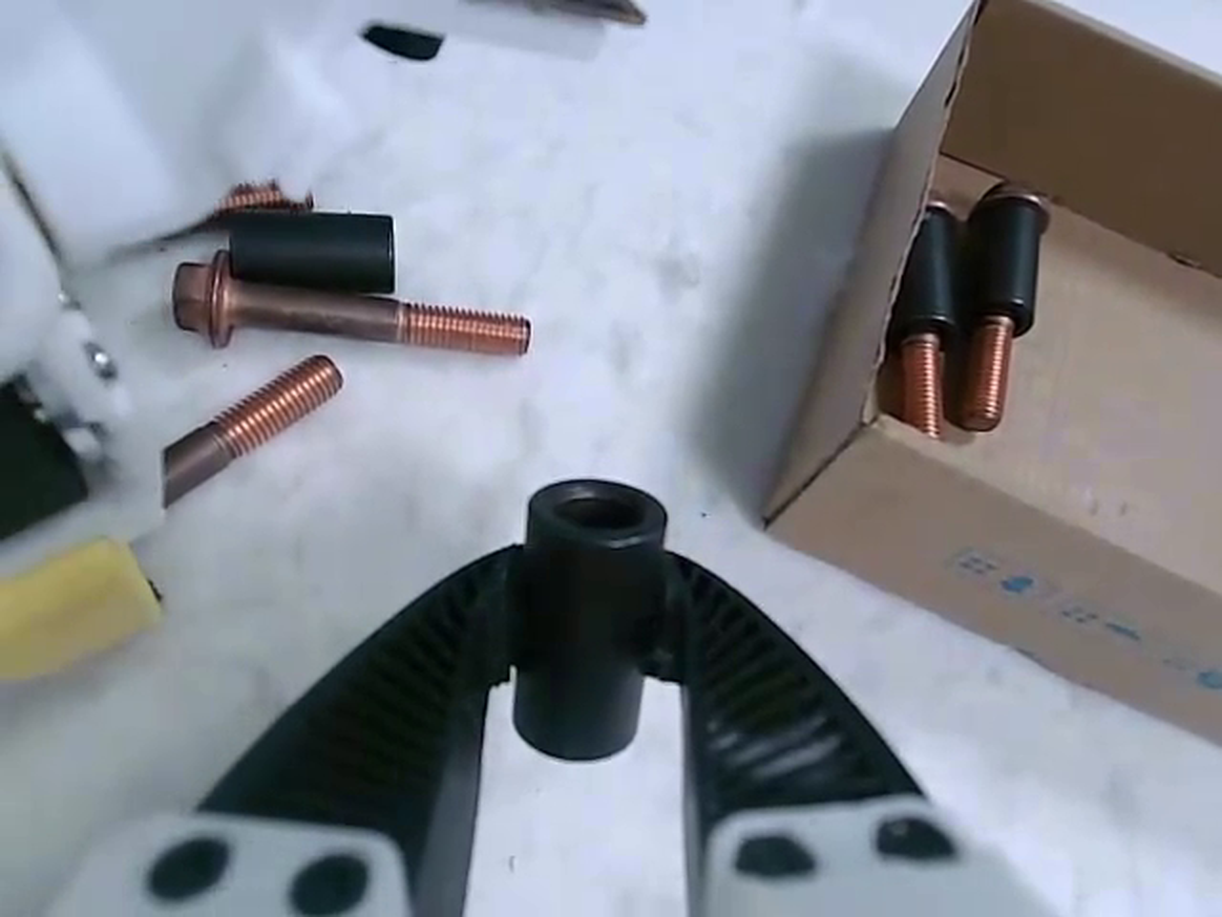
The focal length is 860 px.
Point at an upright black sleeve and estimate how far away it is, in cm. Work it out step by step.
Position in the image: (589, 602)
Opposite edges: (596, 480), (596, 759)
Span in the image = 759 - 480 = 279 px
True span ~ 4.2 cm
Depth = focal length * true span / span in the image = 860 * 4.2 / 279 = 12.9 cm
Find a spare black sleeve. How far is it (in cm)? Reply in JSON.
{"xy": [310, 251], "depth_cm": 18.4}
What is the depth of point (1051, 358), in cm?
23.3
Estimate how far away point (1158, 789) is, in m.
0.180
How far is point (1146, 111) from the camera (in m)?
0.222
